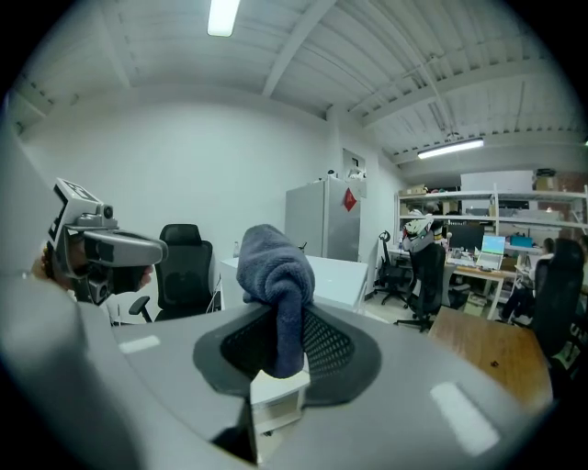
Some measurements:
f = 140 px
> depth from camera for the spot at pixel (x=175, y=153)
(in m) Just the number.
0.938
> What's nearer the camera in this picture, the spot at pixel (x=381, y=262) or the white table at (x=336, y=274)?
white table at (x=336, y=274)
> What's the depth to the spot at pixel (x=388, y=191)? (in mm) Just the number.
2429
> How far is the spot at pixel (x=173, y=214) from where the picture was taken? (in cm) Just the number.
99.3
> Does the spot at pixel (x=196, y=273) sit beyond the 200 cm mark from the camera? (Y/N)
N.
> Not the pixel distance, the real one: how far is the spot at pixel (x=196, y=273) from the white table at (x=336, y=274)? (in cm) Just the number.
115.1
